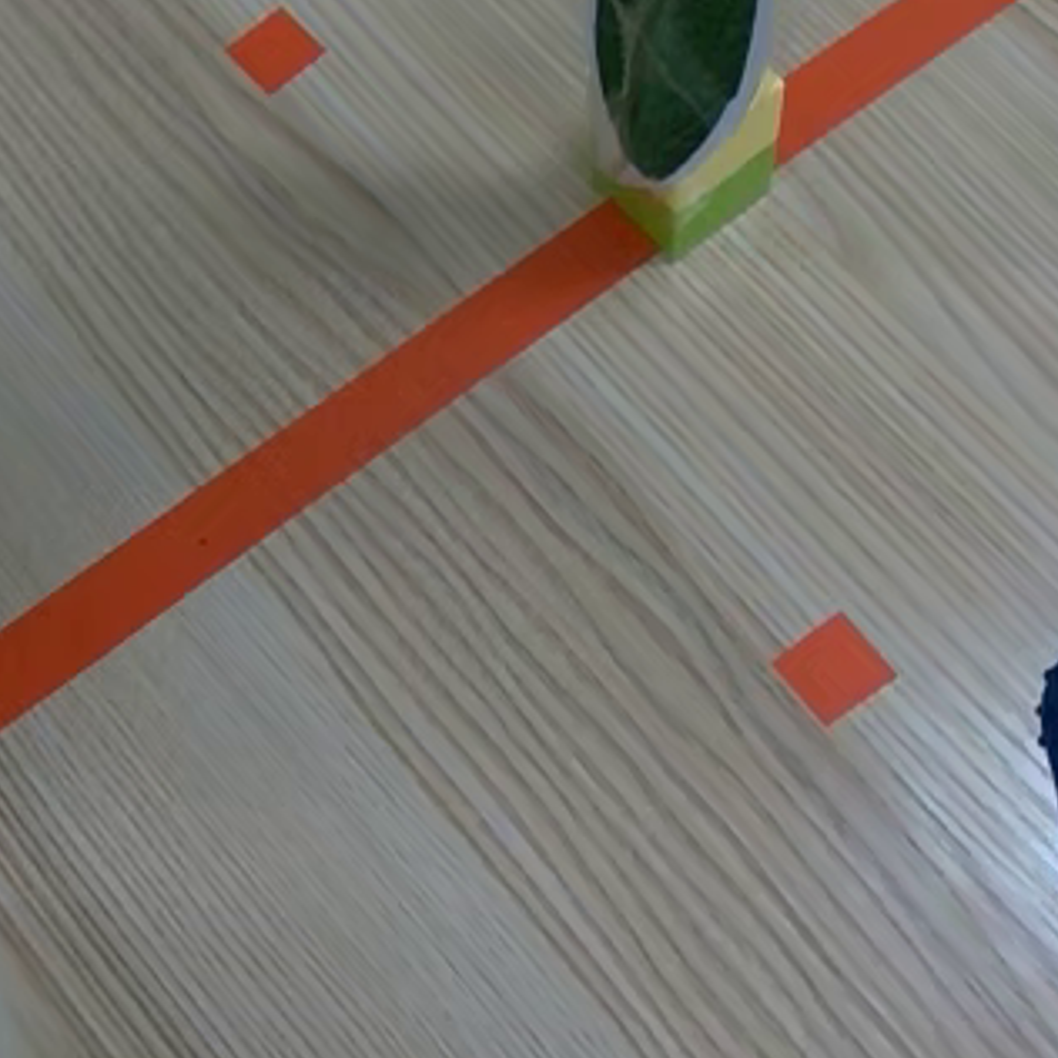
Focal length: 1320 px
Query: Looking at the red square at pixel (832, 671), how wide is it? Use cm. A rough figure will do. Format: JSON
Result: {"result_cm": 2}
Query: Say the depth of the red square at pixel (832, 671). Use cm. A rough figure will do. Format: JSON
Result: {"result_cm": 29}
